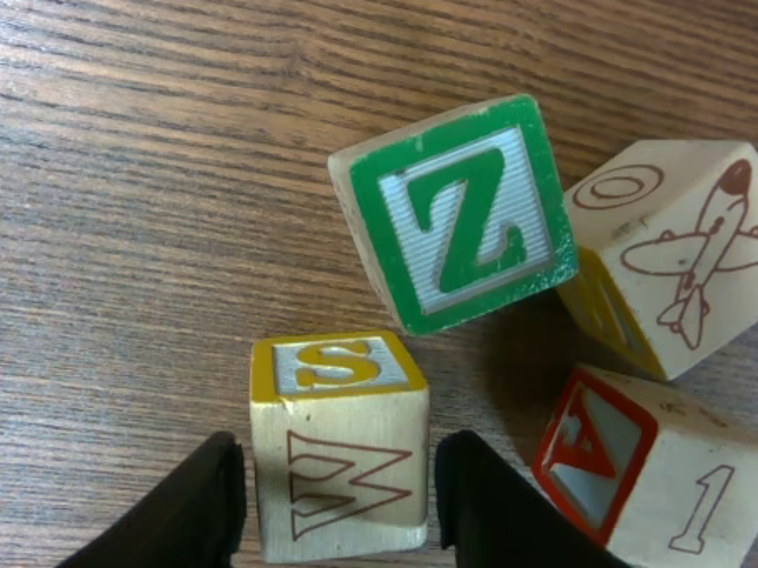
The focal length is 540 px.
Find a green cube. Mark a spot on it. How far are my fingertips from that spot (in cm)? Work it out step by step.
Where the fingertips would meet: at (343, 461), depth ≈ 9.5 cm
Green cube: at (450, 194), depth ≈ 8.1 cm
Ahead = object depth − fingertip depth = 8.1 − 9.5 = -1.4 cm
Right of the fingertips ≈ 1.6 cm
Down from the fingertips ≈ -4.5 cm
Straight-line distance = √(ahead² + right² + down²) = √((-1.4)² + 1.6² + (-4.5)²) = 5.0 cm
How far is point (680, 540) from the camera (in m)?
0.101
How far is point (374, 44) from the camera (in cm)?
10.4
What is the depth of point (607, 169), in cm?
10.8
